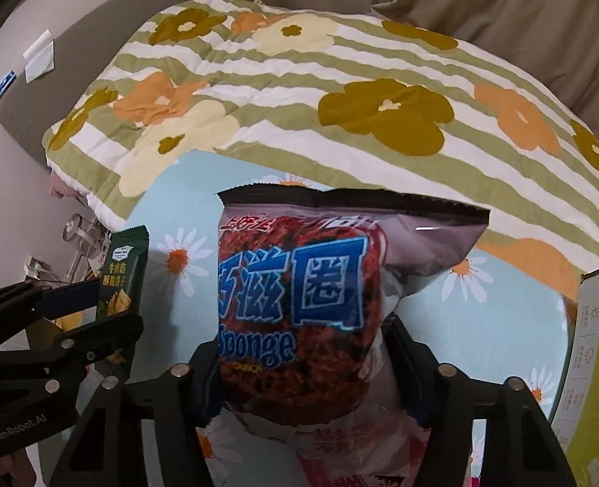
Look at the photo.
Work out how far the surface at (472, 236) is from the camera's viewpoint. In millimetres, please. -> 68 millimetres.
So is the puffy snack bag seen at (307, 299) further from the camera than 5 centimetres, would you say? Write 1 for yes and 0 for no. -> 1
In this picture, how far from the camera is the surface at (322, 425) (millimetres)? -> 67 millimetres.
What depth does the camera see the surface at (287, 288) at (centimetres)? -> 7.5 centimetres.
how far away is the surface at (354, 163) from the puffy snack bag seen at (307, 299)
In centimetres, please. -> 36.9 centimetres.
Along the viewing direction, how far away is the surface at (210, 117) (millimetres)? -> 481 millimetres.
